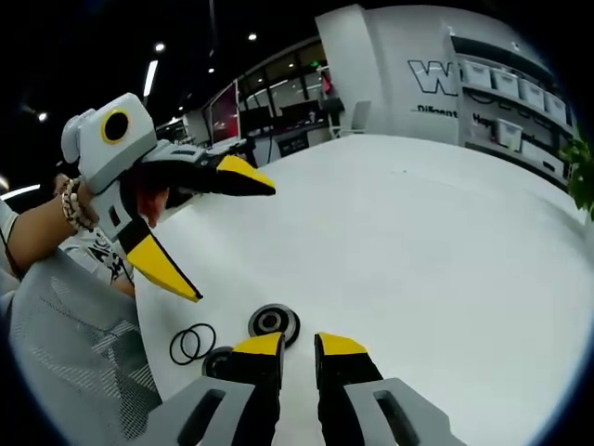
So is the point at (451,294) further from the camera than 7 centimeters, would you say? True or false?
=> true
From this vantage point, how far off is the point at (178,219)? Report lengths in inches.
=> Maybe 17.7 inches.
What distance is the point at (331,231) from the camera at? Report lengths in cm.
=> The point at (331,231) sits about 27.3 centimeters away.
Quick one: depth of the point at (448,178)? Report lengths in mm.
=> It's about 356 millimeters away.
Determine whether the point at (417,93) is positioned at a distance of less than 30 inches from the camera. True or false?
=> false
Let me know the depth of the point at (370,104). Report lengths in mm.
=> 1671 millimeters or so.
